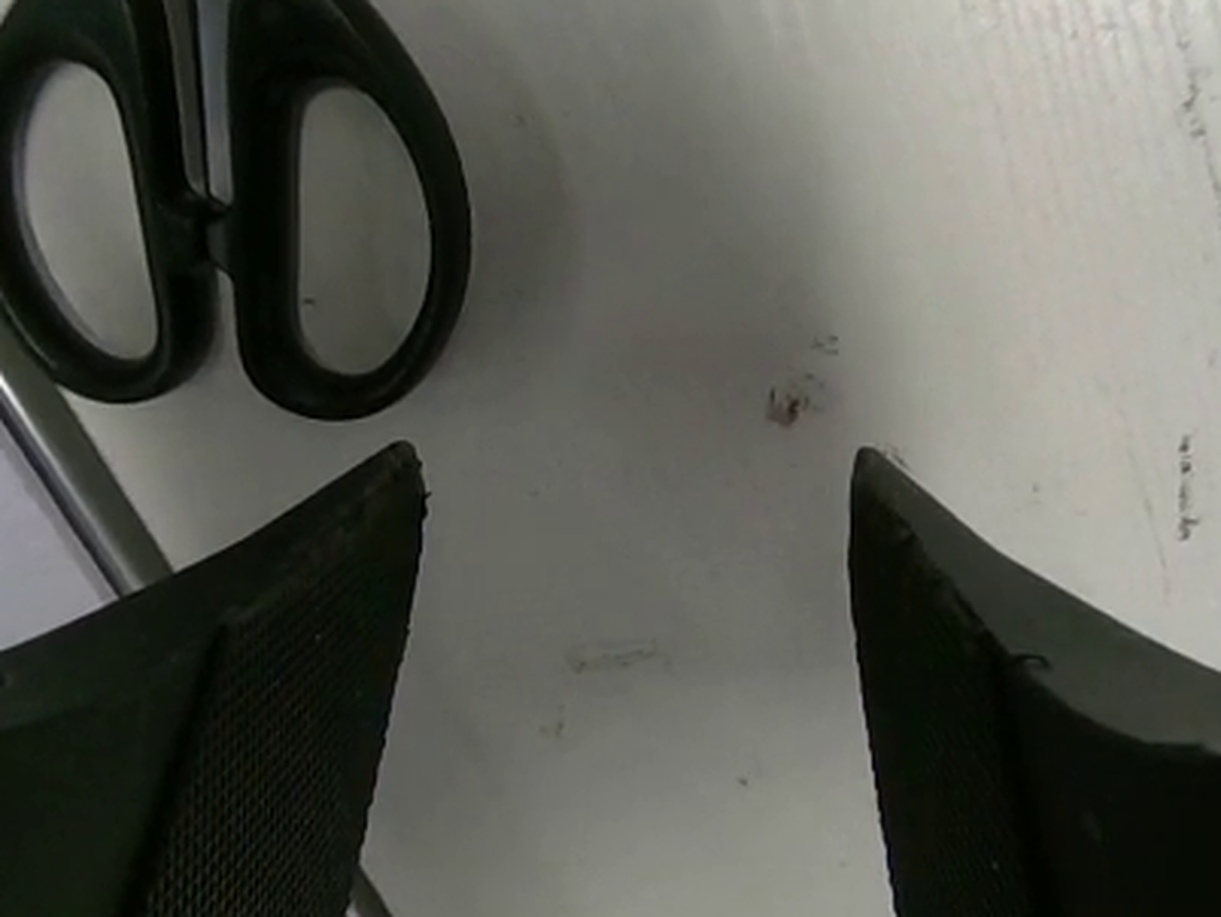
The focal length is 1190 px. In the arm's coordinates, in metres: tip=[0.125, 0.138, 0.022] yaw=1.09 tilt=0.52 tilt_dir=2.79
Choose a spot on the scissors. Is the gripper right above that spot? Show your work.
Scissors: pixel (211, 16)
Going straight down, the gripper lands at: (642, 423)
Gap right in the picture ≈ -0.051 m
Gap up in the picture ≈ 0.055 m
Picture right, in the arm's axes = (cos(yaw), sin(yaw)) = (cos(1.09), sin(1.09)) = (0.462, 0.887)
Picture up, in the arm's axes = (-sin(yaw), cos(yaw)) = (-0.887, 0.462)
Move = gap right × picture right + gap up × picture up = -0.051 × (0.462, 0.887) + 0.055 × (-0.887, 0.462) = (-0.072, -0.020) m
New position = tip + move = (0.125, 0.138) + (-0.072, -0.020) = (0.053, 0.118) m
Distance to move = √((-0.072)² + (-0.020)²) = 0.075 m
Lined up (within 0.02 m)? 0.075 ≥ 0.02, so no
